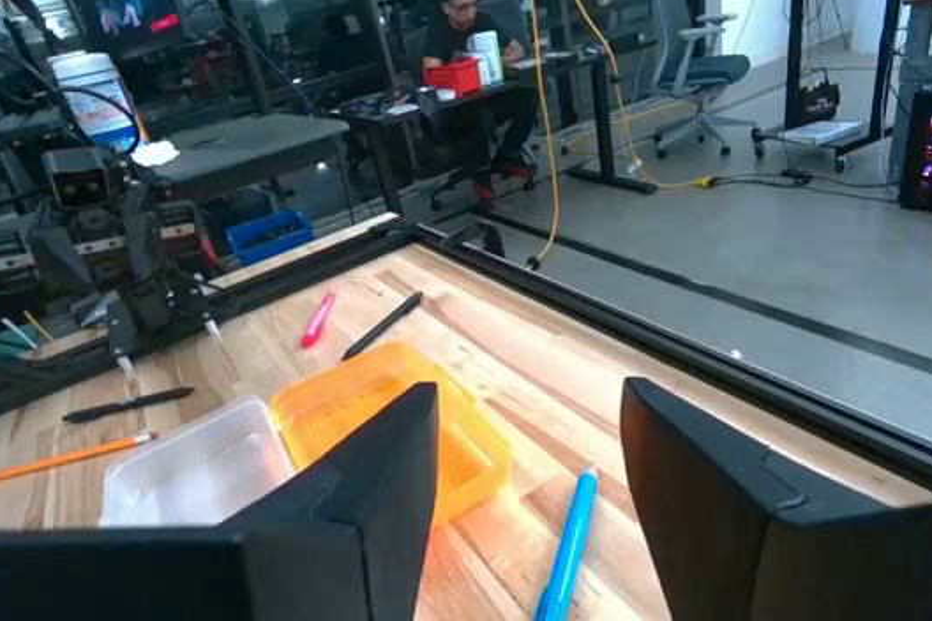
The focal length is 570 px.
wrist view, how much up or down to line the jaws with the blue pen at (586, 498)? 18.9cm down
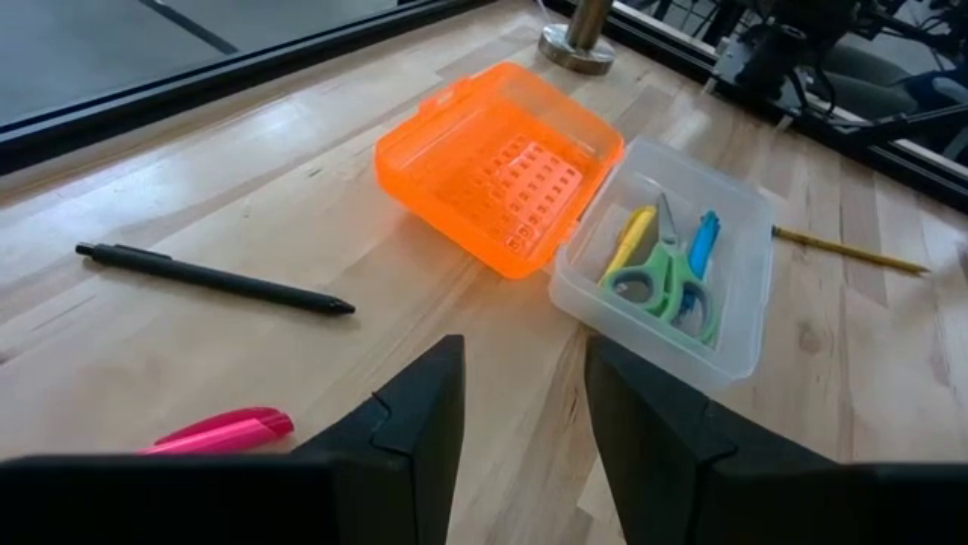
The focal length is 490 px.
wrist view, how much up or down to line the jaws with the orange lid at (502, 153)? 1.2cm up
